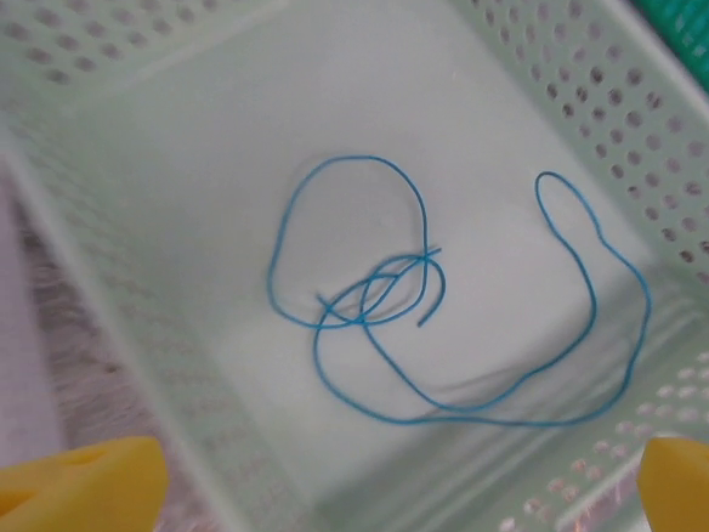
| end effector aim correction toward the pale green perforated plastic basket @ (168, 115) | 13.2 cm left, 4.3 cm up. |
